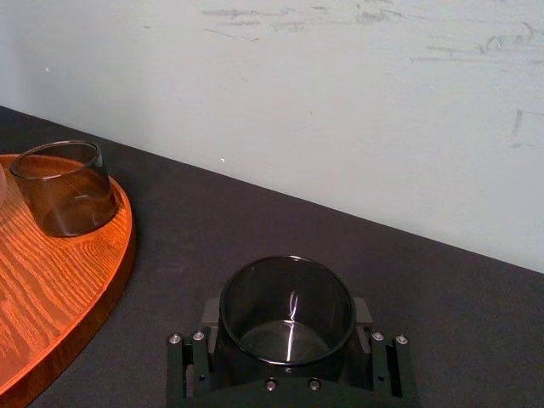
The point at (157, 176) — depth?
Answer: 15.5in
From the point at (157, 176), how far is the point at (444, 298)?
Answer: 12.6in
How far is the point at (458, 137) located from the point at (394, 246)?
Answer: 4.1in
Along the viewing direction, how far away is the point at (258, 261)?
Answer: 7.5in
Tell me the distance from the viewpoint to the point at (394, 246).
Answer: 11.8in
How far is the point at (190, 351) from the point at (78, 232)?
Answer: 7.7in
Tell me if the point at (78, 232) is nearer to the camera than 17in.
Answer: Yes
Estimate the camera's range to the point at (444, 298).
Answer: 9.9in
